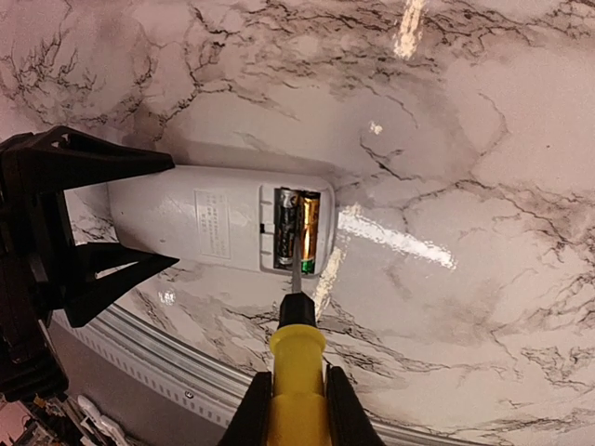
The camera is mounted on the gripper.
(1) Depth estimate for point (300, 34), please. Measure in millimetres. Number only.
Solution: 130
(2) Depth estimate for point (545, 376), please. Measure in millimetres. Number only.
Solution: 160
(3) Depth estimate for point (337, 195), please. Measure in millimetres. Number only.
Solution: 157
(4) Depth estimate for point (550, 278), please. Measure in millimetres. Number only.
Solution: 135
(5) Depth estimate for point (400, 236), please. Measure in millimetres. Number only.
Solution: 156
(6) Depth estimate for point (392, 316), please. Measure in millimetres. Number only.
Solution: 177
